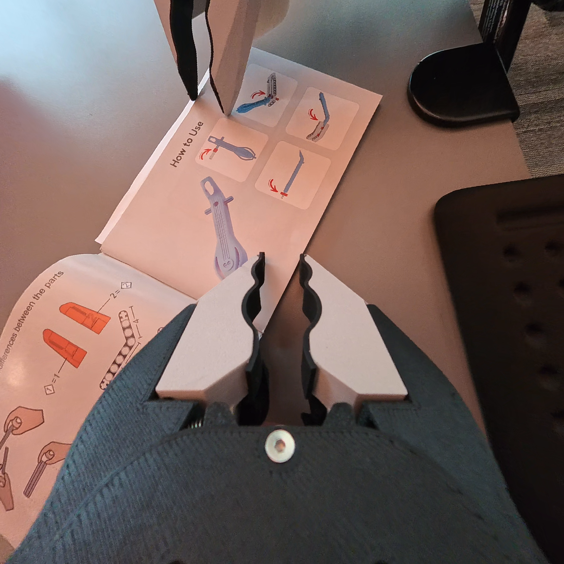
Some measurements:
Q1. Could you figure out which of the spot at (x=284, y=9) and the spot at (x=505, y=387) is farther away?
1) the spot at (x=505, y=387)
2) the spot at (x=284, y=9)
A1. 2

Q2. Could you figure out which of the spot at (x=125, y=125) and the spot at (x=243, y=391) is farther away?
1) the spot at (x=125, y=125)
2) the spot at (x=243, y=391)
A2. 1

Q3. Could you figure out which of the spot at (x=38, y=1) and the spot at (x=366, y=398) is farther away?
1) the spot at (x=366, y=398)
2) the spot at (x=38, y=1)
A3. 2

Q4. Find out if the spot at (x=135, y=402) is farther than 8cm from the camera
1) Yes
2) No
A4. 2

